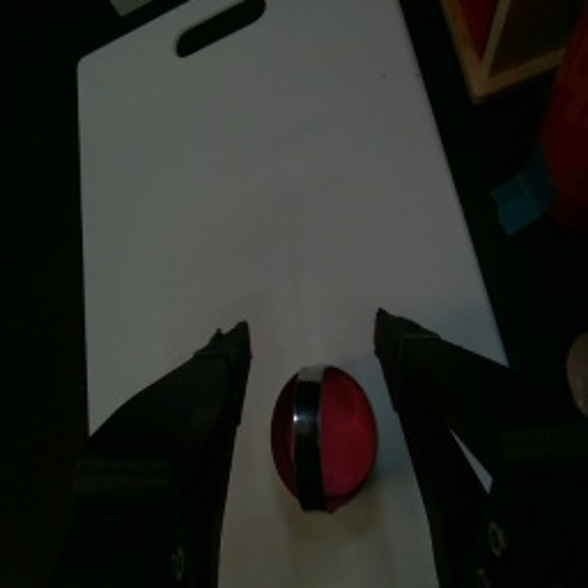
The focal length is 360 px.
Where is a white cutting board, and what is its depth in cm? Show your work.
Location: (288, 175)
Edges: (85, 301), (482, 288)
Span in the image = sqrt((482 - 85)^2 + (301 - 288)^2) = 397 px
Real span ≈ 28.5 cm
Distance from the camera = focal length * real span / span in the image = 360 * 28.5 / 397 = 25.8 cm
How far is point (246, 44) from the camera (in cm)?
29.3
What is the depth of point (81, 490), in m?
0.07
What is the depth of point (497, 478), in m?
0.07
